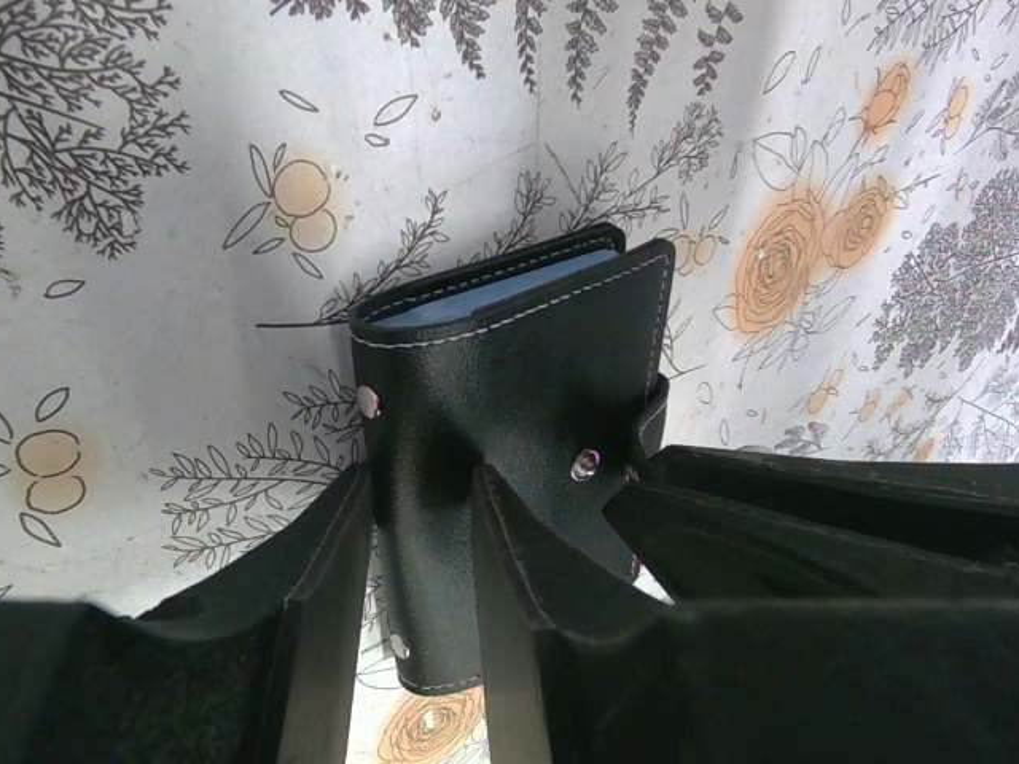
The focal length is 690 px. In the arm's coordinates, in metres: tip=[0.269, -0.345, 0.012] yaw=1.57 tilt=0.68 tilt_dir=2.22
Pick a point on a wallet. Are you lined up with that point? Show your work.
Wallet: at (510, 346)
Going straight down, the gripper lands at: (421, 475)
Error right in the image ≈ 0.014 m
Error up in the image ≈ 0.031 m
Image right, in the arm's axes = (cos(yaw), sin(yaw)) = (cos(1.57), sin(1.57)) = (0.001, 1.000)
Image up, in the arm's axes = (-sin(yaw), cos(yaw)) = (-1.000, 0.001)
Move = error right × image right + error up × image up = 0.014 × (0.001, 1.000) + 0.031 × (-1.000, 0.001) = (-0.031, 0.014) m
New position = tip + move = (0.269, -0.345) + (-0.031, 0.014) = (0.238, -0.331) m
Distance to move = √((-0.031)² + 0.014²) = 0.034 m
Lined up (within 0.02 m)? 0.034 ≥ 0.02, so no
